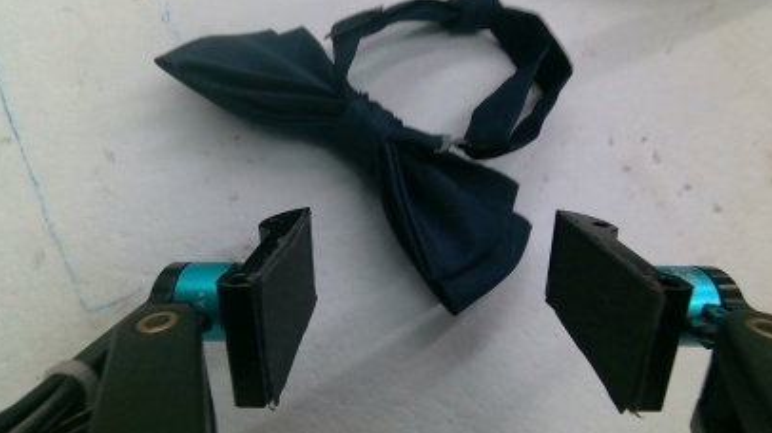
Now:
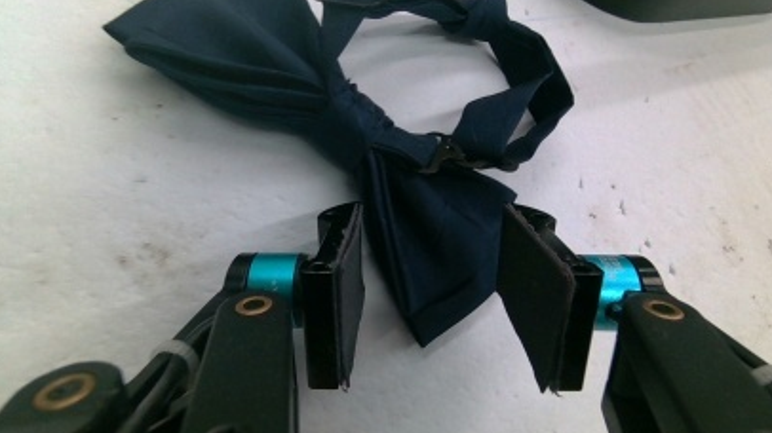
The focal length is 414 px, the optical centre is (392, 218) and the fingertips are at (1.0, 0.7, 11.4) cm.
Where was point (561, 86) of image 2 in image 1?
[559, 58]
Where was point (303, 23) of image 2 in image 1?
[318, 59]
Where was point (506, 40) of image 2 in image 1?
[504, 25]
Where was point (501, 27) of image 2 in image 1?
[496, 15]
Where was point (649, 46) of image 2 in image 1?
out of view
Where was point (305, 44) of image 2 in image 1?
[321, 70]
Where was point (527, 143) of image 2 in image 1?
[533, 122]
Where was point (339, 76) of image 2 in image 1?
[351, 90]
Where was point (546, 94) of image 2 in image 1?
[548, 66]
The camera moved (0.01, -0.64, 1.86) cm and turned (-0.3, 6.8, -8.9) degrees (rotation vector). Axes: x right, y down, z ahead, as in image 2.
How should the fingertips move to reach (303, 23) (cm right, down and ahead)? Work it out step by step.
Same point in image 1: (318, 59)
Lens distortion: too large to triangulate
Depth by eye ≈ 10.4 cm
Right of the camera = (x - centre x) · depth / focal length = (303 - 392) · 10.4 / 414 = -2.2 cm
Down from the camera = (y - centre y) · depth / focal length = (23 - 218) · 10.4 / 414 = -4.9 cm
Offset = (right, down, depth) - fingertips = (-2.2, -4.9, 10.4) - (1.0, 0.7, 11.4) = (-3.2, -5.6, -1.0) cm
Between the fingers? no
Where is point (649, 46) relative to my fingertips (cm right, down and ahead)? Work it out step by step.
Same point in image 1: out of view, so can't triangulate
Depth by eye ≈ 21.4 cm
Right of the camera ≈ 13.5 cm
Down from the camera ≈ -9.0 cm
Offset = (right, down, depth) - fingertips = (13.5, -9.0, 21.4) - (1.0, 0.7, 11.4) = (12.5, -9.7, 10.0) cm
Between the fingers? no
